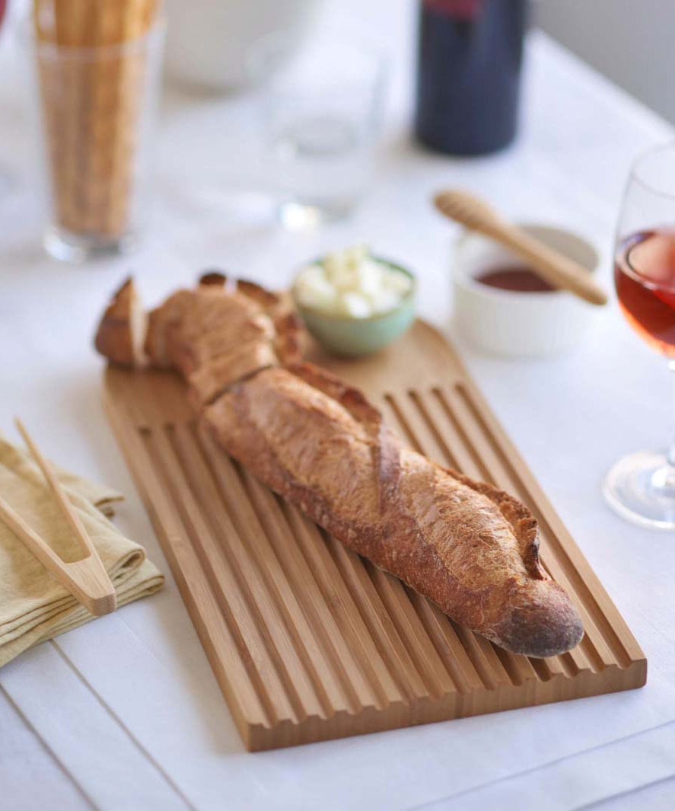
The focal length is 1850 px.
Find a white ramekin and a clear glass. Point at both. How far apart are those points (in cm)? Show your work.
White ramekin: pixel (519, 309), depth ≈ 107.7 cm
Clear glass: pixel (95, 139), depth ≈ 113.1 cm
Difference across the image ≈ 27.6 cm
Depth difference = 113.1 - 107.7 = 5.4 cm
Straight-line distance = √(difference across the image² + depth difference²) = √(27.6² + 5.4²) = 28.1 cm
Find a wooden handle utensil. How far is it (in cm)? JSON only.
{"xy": [520, 244], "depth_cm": 108.5}
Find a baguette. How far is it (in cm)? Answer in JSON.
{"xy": [355, 464], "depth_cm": 94.5}
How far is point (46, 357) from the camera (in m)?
1.10
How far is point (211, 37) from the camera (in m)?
1.28
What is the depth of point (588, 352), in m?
1.10
